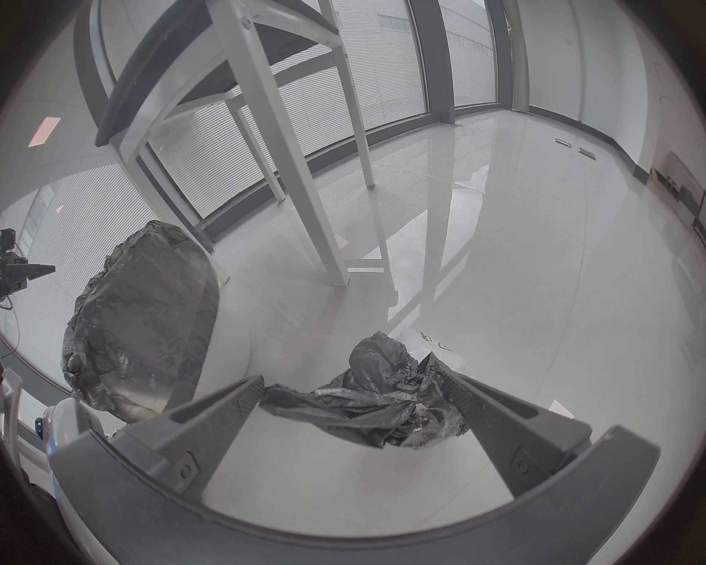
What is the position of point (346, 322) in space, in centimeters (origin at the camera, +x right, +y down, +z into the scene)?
(-0.6, 6.4, 29.6)

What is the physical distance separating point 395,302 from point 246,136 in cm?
62.8

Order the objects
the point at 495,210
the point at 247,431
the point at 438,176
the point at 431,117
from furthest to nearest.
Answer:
the point at 431,117 → the point at 438,176 → the point at 495,210 → the point at 247,431

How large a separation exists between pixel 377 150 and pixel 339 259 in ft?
2.24

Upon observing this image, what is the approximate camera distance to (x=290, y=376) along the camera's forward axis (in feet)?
0.86

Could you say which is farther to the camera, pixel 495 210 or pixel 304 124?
pixel 304 124

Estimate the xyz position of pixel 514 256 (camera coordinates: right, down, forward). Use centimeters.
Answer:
(30.3, -4.6, 27.8)

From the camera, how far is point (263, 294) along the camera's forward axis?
37.9 cm

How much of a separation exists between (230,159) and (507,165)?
98.4cm

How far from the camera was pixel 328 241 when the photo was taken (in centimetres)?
26.3

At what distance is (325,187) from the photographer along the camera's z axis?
23.48 inches

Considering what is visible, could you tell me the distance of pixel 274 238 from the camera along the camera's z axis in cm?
49.5

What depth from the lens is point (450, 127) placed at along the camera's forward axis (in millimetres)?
784

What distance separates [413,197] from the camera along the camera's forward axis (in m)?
0.45

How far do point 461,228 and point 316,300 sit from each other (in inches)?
12.82

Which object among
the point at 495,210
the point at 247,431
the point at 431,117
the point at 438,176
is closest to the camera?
the point at 247,431

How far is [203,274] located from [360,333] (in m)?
0.23

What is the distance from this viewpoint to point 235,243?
0.54m

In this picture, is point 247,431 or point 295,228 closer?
point 247,431

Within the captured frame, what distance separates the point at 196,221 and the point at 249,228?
0.717ft

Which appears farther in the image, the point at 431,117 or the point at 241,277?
the point at 431,117

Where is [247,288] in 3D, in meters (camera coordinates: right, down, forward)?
(-0.239, 0.015, 0.404)

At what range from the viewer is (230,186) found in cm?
60.4
